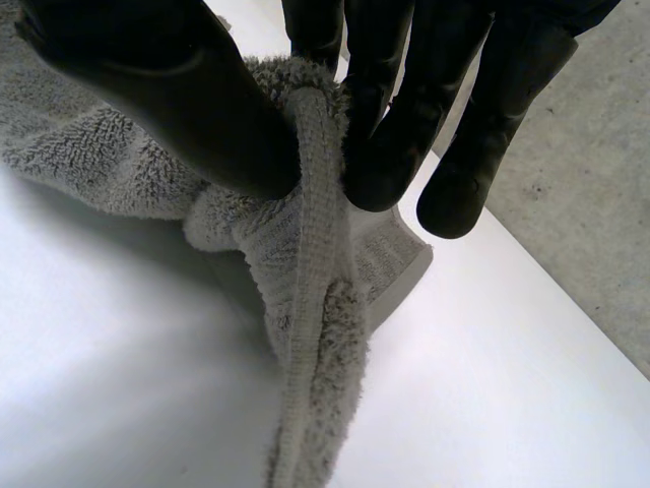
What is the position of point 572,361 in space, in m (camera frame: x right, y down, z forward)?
(0.292, 0.140, 0.461)

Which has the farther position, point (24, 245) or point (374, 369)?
point (374, 369)

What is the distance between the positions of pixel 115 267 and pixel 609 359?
60.8 cm

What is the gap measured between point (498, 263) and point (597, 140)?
0.734 feet

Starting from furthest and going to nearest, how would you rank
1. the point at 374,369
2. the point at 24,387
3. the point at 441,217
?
1. the point at 374,369
2. the point at 24,387
3. the point at 441,217

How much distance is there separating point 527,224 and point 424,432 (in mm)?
475

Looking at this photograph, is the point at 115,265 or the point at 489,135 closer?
the point at 489,135

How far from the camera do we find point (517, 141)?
24.72 inches

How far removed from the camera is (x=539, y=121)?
604 mm

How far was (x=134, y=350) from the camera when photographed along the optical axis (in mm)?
200

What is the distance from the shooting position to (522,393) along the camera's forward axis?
0.36 meters

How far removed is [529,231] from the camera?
0.64 metres

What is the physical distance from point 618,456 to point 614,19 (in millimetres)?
513

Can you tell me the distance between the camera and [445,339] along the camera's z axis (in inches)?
13.95

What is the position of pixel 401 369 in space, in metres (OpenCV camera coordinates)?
(0.060, 0.097, 0.301)

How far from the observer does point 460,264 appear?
18.34 inches

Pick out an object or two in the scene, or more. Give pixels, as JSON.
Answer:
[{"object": "ribbed hem", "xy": [316, 264]}]

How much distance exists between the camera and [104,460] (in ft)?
0.54
